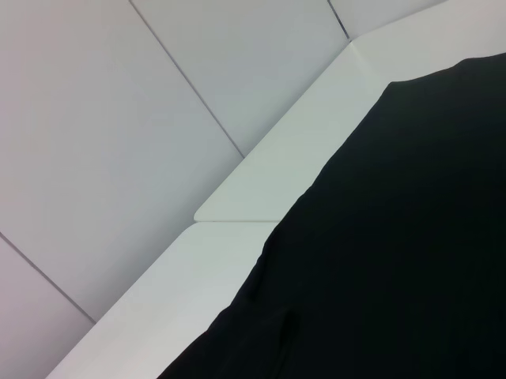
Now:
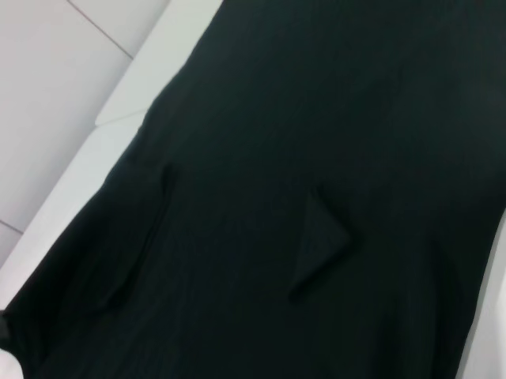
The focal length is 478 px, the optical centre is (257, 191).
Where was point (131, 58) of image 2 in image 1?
[243, 156]
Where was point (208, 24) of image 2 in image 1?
[339, 145]
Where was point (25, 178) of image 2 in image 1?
[111, 261]
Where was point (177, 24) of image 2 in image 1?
[299, 133]
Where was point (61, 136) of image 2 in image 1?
[156, 223]
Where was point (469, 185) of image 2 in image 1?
out of view
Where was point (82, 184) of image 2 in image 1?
[172, 288]
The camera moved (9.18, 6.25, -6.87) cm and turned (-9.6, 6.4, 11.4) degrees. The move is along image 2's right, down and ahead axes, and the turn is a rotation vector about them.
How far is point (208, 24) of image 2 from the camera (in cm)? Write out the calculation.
Match in image 1: (339, 145)
Lens distortion: small
With the camera's turn undone = (339, 145) rotated by (9.6, -6.4, -11.4) degrees = (268, 53)
Disparity in x = 268 - 208 = 60 px
Pixels from centre = 268 - 257 = 11 px
Depth = (focal length · move right - pixels from centre · move ahead) / disparity = (478 · 9.18 - 11 · (-6.87)) / 60 = (4388.04 - (-75.57)) / 60 = 4463.61 / 60 = 74.4 cm
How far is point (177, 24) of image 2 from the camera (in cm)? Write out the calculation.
Match in image 1: (299, 133)
Lens distortion: small
With the camera's turn undone = (299, 133) rotated by (9.6, -6.4, -11.4) degrees = (225, 48)
Disparity in x = 225 - 177 = 48 px
Pixels from centre = 225 - 257 = -32 px
Depth = (focal length · move right - pixels from centre · move ahead) / disparity = (478 · 9.18 - (-32) · (-6.87)) / 48 = (4388.04 - 219.84) / 48 = 4168.2 / 48 = 86.8 cm
